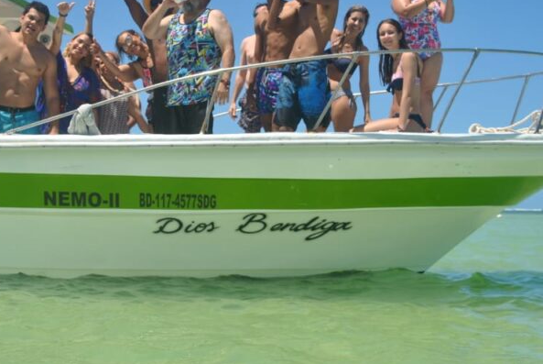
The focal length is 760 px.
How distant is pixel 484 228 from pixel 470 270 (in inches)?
730

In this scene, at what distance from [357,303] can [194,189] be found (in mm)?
1393

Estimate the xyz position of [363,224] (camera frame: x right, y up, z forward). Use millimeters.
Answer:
(683, -310, 5708)

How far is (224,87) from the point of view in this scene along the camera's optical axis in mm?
5860

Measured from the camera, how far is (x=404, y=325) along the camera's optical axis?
14.8 ft

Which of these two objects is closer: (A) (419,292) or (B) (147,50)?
(A) (419,292)

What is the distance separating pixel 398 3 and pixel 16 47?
3.06 metres

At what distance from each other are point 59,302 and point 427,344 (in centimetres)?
237

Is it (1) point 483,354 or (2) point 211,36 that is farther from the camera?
(2) point 211,36

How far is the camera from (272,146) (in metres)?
5.38

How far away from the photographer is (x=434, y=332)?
4.38 meters

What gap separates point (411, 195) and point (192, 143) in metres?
1.65

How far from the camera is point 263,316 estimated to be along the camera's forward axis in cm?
464

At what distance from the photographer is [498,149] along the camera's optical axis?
221 inches

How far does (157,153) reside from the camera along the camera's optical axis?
539 cm

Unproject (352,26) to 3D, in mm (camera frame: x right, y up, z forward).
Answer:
(640, 1240, 6041)

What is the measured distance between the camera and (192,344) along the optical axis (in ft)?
12.9

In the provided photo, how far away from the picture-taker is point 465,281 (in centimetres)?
648

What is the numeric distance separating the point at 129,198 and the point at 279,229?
113 centimetres

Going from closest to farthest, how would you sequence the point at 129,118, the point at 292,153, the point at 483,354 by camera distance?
the point at 483,354
the point at 292,153
the point at 129,118

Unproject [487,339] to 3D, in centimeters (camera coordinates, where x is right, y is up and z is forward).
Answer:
(118, -86, 429)

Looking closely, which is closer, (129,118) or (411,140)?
(411,140)

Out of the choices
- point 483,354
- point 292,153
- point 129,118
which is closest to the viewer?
point 483,354
